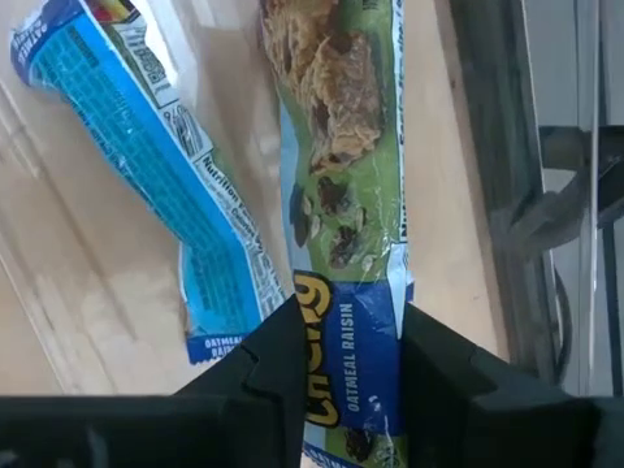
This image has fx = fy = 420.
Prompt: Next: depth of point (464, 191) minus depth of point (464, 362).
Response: Approximately 5.4in.

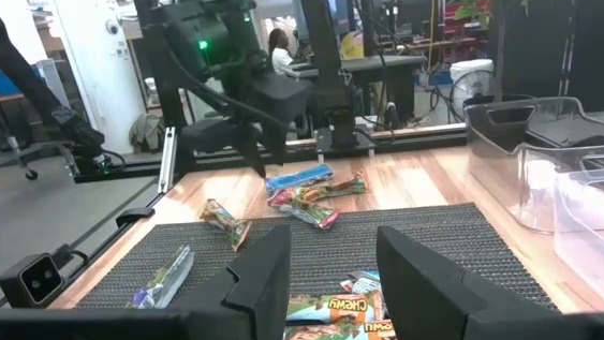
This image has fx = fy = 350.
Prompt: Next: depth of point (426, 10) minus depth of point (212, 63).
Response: Approximately 146.7in.

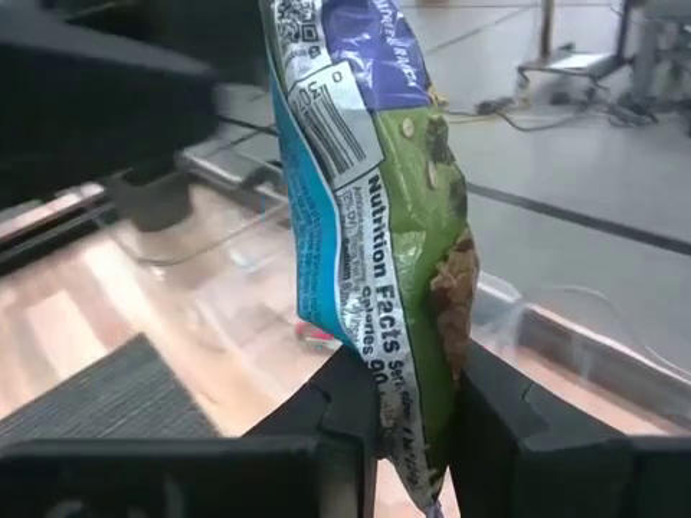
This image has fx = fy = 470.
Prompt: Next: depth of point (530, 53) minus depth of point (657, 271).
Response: Approximately 76.8in.

